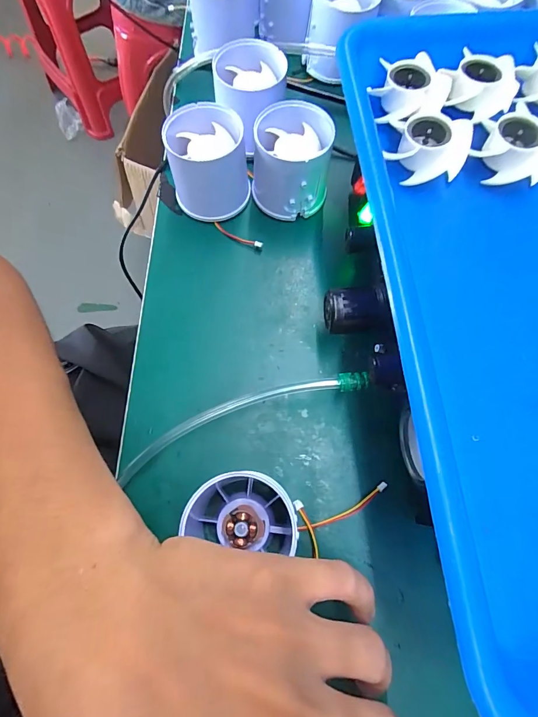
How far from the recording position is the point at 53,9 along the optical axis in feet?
3.34

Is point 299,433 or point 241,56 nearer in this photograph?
point 299,433

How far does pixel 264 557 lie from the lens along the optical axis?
0.494 feet

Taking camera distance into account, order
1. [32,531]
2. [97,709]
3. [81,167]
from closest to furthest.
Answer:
[97,709] < [32,531] < [81,167]

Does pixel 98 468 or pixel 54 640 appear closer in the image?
pixel 54 640

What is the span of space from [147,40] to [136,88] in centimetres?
24.5

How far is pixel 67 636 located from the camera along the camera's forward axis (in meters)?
0.12

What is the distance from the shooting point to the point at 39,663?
4.61 inches

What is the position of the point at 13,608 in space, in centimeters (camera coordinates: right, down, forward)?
(-8.4, 8.3, 12.4)

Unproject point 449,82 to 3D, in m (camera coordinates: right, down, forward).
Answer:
(0.101, -0.155, 0.212)

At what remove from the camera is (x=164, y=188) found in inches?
11.47

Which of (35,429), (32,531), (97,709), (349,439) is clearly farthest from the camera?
(349,439)

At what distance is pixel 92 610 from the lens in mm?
124

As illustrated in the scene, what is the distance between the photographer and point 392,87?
8.29 inches

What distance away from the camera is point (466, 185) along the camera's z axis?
0.682ft

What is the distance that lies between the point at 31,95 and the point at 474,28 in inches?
66.44

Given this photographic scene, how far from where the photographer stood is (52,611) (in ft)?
0.41

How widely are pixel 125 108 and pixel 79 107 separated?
20.9 cm

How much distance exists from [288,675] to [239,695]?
1.6 centimetres

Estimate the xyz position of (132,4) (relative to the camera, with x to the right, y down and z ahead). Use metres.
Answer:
(-0.274, -0.713, 0.760)

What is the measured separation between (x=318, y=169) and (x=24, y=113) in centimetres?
169.8

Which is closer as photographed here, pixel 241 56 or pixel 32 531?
pixel 32 531

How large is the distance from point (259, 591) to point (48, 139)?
180.1 cm
